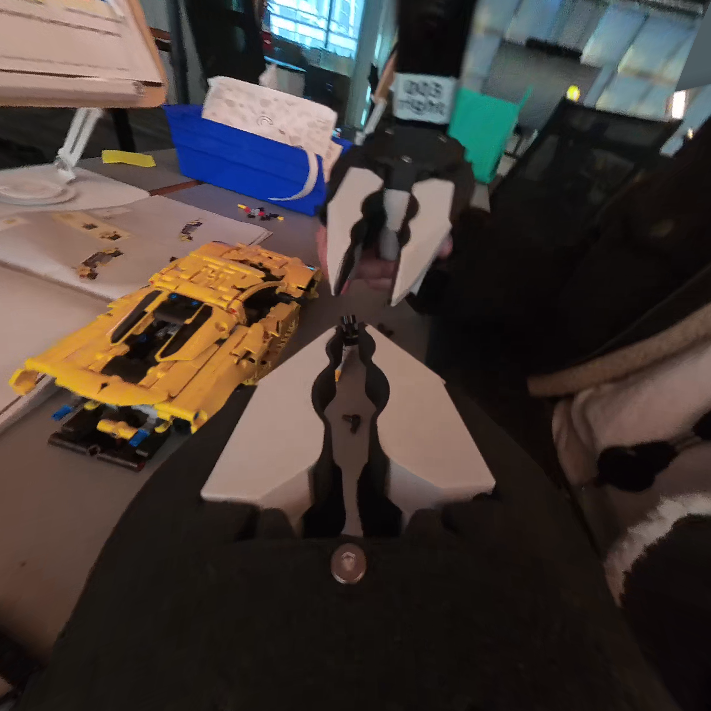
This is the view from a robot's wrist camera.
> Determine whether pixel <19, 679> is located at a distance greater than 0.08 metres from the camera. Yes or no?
yes
